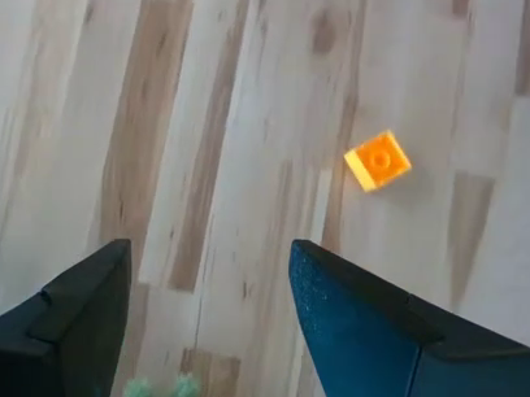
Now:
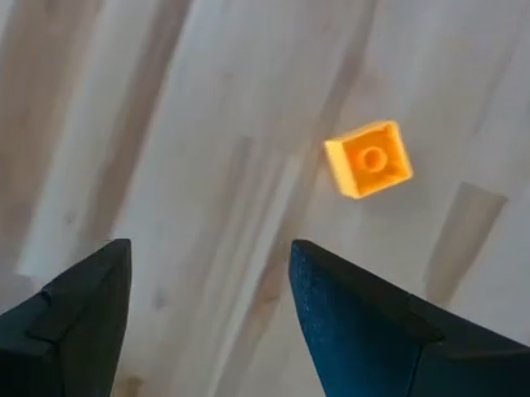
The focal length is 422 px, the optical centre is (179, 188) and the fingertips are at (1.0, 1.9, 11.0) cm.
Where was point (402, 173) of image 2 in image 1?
[403, 165]
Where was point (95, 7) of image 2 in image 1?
[173, 89]
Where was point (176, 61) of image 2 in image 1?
[230, 119]
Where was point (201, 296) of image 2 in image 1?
[276, 284]
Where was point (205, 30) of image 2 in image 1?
[247, 96]
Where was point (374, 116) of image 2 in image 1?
[375, 133]
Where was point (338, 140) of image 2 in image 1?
[352, 151]
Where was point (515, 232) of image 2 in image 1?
[509, 205]
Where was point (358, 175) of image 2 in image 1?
[373, 173]
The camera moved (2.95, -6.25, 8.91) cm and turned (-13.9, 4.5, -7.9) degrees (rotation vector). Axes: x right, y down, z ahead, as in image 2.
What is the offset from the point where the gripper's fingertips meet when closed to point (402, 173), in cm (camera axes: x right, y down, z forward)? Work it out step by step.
Match in image 1: (403, 165)
Lens distortion: small
Without the rotation = (403, 165) rotated by (13.9, -4.5, 7.9) degrees = (377, 91)
Parallax in y = 91 - 173 = -82 px
Pixels from centre = 91 - 188 = -97 px
Depth = (focal length × move down - pixels from centre × move ahead) / parallax = (422 × (-6.25) - (-97) × 8.91) / (-82) = (-2637.5 - (-864.27)) / (-82) = -1773.23 / (-82) = 21.6 cm
Right of the camera = (x - centre x) × depth / focal length = (402 - 179) × 21.6 / 422 = 11.4 cm
Down from the camera = (y - centre y) × depth / focal length = (173 - 188) × 21.6 / 422 = -0.8 cm
Offset = (right, down, depth) - fingertips = (11.4, -0.8, 21.6) - (1.0, 1.9, 11.0) = (10.4, -2.7, 10.6) cm
Would closing now pinch that exact spot? no
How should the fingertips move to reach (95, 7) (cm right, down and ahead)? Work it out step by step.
Match in image 1: (173, 89)
Lens distortion: small
Without the rotation = (173, 89) rotated by (13.9, -4.5, 7.9) degrees = (160, -30)
Parallax in x = 160 - 95 = 65 px
Pixels from centre = 160 - 179 = -19 px
Depth = (focal length × move right - pixels from centre × move ahead) / parallax = (422 × 2.95 - (-19) × 8.91) / 65 = (1244.9 - (-169.29)) / 65 = 1414.19 / 65 = 21.8 cm
Right of the camera = (x - centre x) × depth / focal length = (95 - 179) × 21.8 / 422 = -4.3 cm
Down from the camera = (y - centre y) × depth / focal length = (7 - 188) × 21.8 / 422 = -9.4 cm
Offset = (right, down, depth) - fingertips = (-4.3, -9.4, 21.8) - (1.0, 1.9, 11.0) = (-5.3, -11.3, 10.8) cm
Would closing now pinch that exact spot? no
